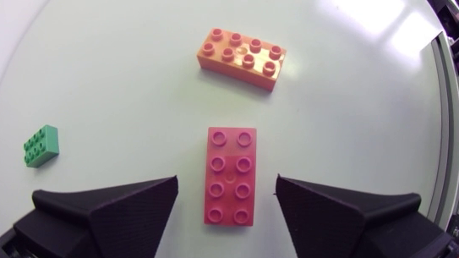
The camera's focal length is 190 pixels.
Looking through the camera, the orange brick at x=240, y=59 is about 13 cm away.
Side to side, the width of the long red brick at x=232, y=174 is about 3 cm.
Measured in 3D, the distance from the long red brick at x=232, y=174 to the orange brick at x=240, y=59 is 8 cm.
